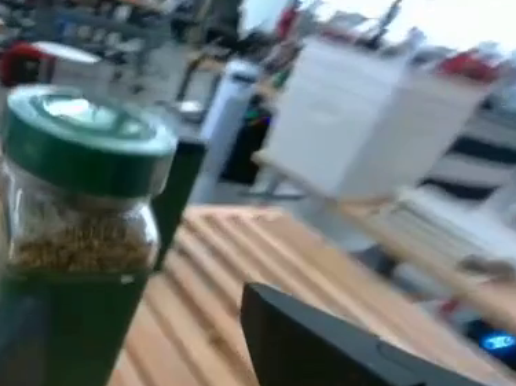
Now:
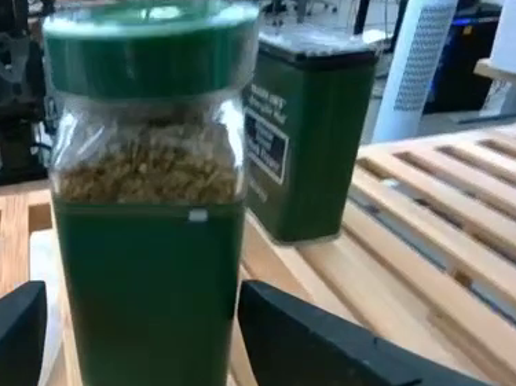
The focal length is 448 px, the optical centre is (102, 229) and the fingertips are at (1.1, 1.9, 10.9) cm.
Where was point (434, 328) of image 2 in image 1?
[216, 349]
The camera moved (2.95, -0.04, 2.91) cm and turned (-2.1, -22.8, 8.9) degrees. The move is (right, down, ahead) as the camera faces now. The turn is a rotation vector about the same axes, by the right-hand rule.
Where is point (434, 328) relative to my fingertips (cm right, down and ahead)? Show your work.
In image 1: (216, 349)
Lens distortion: small, but there's too little parallax to triangulate reliably
Depth ~ 15.4 cm
Right of the camera = (x - centre x) * depth / focal length = (434 - 102) * 15.4 / 448 = 11.4 cm
Down from the camera = (y - centre y) * depth / focal length = (328 - 229) * 15.4 / 448 = 3.4 cm
From the fingertips = (right, down, depth) - fingertips = (11.4, 3.4, 15.4) - (1.1, 1.9, 10.9) = (10.3, 1.5, 4.5) cm
Would closing now pinch that exact spot? no
